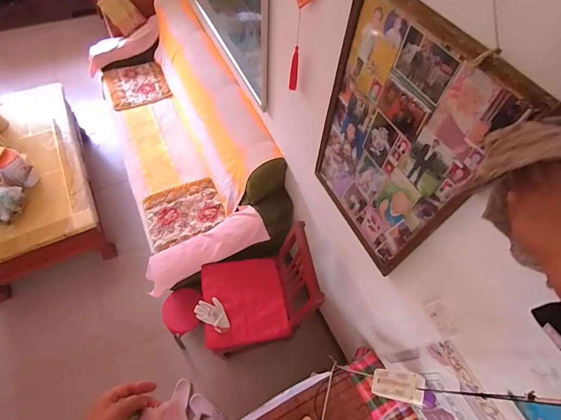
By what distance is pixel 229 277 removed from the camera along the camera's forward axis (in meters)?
1.445

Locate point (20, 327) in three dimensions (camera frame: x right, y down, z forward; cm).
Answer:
(-143.7, 64.9, 168.4)

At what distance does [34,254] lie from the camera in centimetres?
158.0

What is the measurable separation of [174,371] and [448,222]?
1.838 m

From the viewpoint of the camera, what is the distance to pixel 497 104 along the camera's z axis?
446mm

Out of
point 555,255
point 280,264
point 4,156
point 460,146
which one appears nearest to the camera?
point 555,255

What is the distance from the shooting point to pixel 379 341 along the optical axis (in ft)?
3.644

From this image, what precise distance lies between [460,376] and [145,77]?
99.79 inches

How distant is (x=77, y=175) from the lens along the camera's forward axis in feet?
5.596

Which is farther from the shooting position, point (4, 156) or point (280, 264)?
point (4, 156)

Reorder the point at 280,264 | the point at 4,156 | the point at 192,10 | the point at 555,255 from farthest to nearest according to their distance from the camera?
the point at 192,10 > the point at 4,156 > the point at 280,264 > the point at 555,255

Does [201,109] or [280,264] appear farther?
[201,109]

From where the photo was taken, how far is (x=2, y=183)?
1.527 m

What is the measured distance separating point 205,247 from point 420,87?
3.841 feet

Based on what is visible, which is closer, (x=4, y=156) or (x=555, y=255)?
(x=555, y=255)

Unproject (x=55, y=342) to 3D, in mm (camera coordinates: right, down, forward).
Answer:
(-1292, 764, 1748)

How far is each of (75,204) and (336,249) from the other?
1402 millimetres

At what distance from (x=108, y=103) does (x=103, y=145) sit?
0.319 m

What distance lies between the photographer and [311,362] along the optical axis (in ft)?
5.163

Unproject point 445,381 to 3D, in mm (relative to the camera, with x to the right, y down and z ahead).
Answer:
(443, 460, 817)

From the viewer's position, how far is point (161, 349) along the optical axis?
1.886 meters

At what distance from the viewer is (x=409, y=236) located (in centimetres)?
73.5

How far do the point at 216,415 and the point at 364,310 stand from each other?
0.933 m
